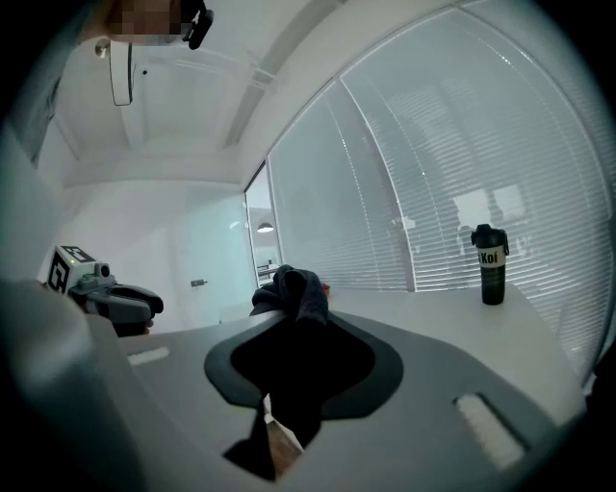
farther from camera (the point at (222, 159) vs the point at (389, 185)): the point at (222, 159)
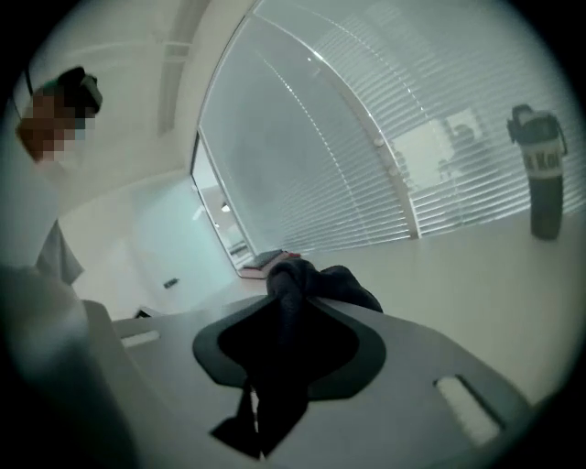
farther from camera (the point at (196, 220) vs the point at (413, 179)): the point at (196, 220)
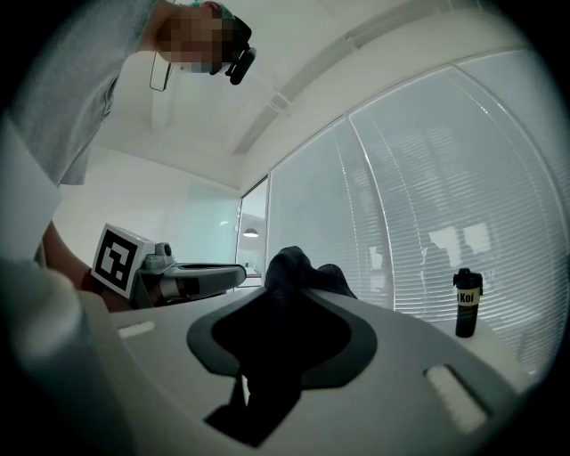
farther from camera (the point at (308, 120) vs the point at (189, 199)): the point at (189, 199)
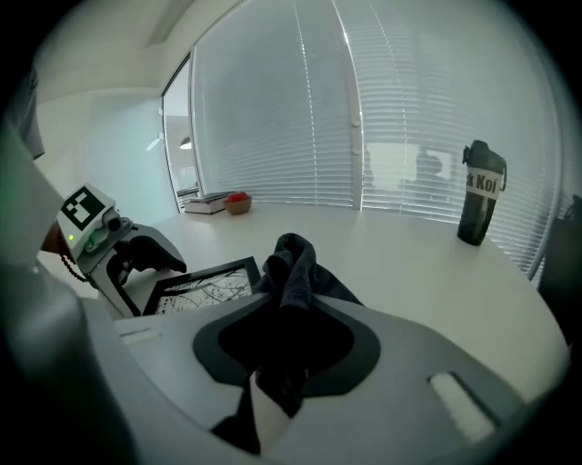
farther from camera (the point at (214, 242) vs the point at (397, 202)): the point at (397, 202)
